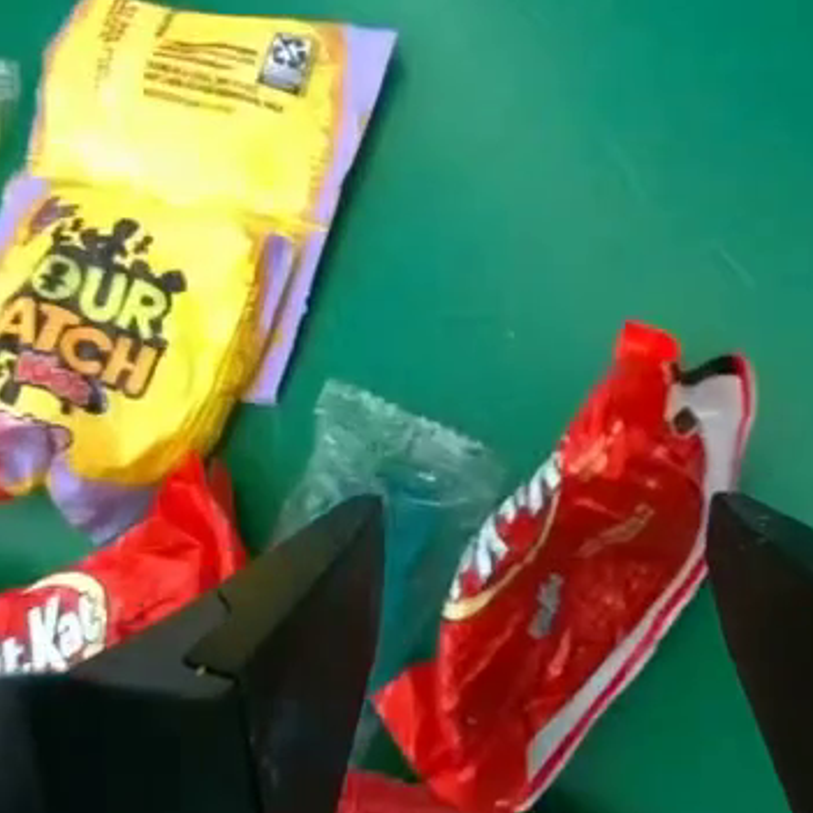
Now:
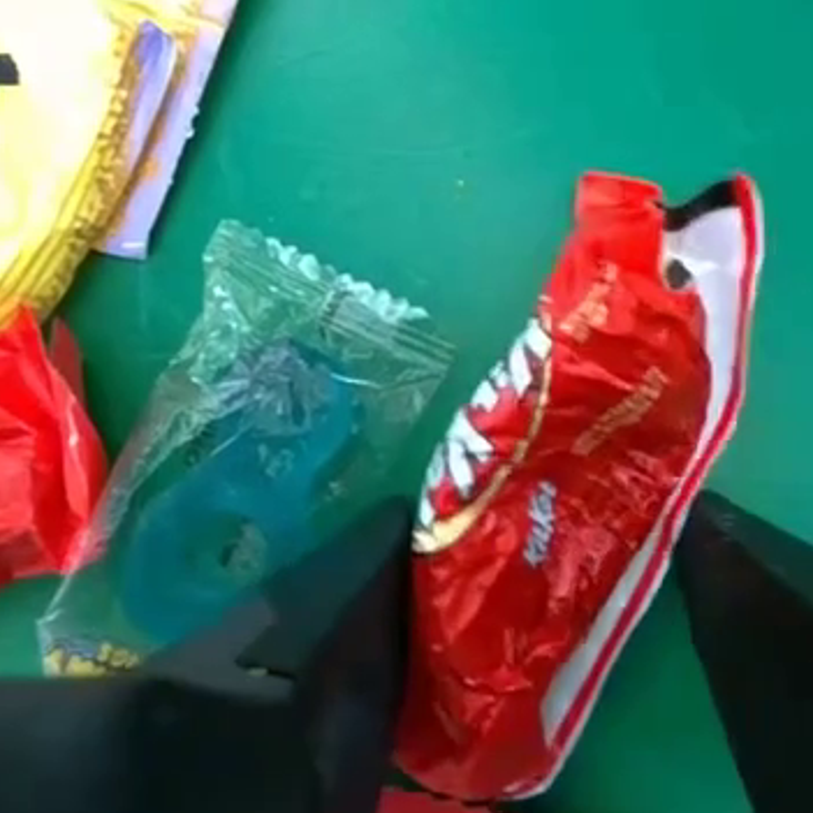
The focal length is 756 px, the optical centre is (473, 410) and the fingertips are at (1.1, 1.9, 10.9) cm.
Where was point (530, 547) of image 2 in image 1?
[535, 624]
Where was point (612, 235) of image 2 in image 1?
[627, 391]
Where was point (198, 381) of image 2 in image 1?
[311, 508]
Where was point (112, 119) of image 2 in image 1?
[248, 308]
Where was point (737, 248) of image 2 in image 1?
[736, 405]
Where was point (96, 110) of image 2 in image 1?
[237, 303]
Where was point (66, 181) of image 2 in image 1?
[218, 357]
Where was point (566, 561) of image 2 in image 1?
[564, 637]
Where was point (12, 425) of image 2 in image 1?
[186, 540]
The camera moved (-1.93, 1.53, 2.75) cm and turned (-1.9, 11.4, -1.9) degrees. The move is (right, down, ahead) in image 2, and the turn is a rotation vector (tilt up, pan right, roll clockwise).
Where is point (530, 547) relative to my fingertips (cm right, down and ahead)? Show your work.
Match in image 1: (535, 624)
Lens distortion: small
With the camera's turn undone = (535, 624) rotated by (1.9, -11.4, 1.9) degrees = (377, 597)
Parallax in x = 377 - 530 = -153 px
Pixels from centre = 377 - 473 = -96 px
Depth = (focal length · move right - pixels from centre · move ahead) / parallax = (756 · (-1.93) - (-96) · 2.75) / (-153) = (-1459.08 - (-264)) / (-153) = -1195.08 / (-153) = 7.8 cm
Right of the camera = (x - centre x) · depth / focal length = (530 - 473) · 7.8 / 756 = 0.6 cm
Down from the camera = (y - centre y) · depth / focal length = (547 - 410) · 7.8 / 756 = 1.4 cm
From the fingertips = (right, down, depth) - fingertips = (0.6, 1.4, 7.8) - (1.1, 1.9, 10.9) = (-0.5, -0.5, -3.1) cm
Between the fingers? maybe
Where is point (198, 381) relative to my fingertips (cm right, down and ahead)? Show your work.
Match in image 1: (311, 508)
Lens distortion: small
With the camera's turn undone = (311, 508) rotated by (1.9, -11.4, 1.9) degrees = (142, 480)
Parallax in y = 480 - 381 = 99 px
Pixels from centre = 480 - 410 = 70 px
Depth = (focal length · move down - pixels from centre · move ahead) / parallax = (756 · 1.53 - 70 · 2.75) / 99 = (1156.68 - 192.5) / 99 = 964.18 / 99 = 9.7 cm
Right of the camera = (x - centre x) · depth / focal length = (198 - 473) · 9.7 / 756 = -3.5 cm
Down from the camera = (y - centre y) · depth / focal length = (381 - 410) · 9.7 / 756 = -0.4 cm
From the fingertips = (right, down, depth) - fingertips = (-3.5, -0.4, 9.7) - (1.1, 1.9, 10.9) = (-4.6, -2.3, -1.2) cm
Between the fingers? no
